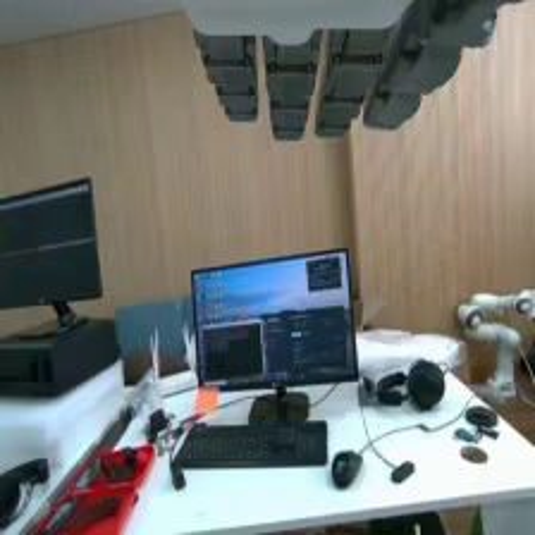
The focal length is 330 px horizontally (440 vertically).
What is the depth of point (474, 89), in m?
2.496
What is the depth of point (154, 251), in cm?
292.3
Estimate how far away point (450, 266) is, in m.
2.570
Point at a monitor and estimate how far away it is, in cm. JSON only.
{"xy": [280, 323], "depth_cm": 109.9}
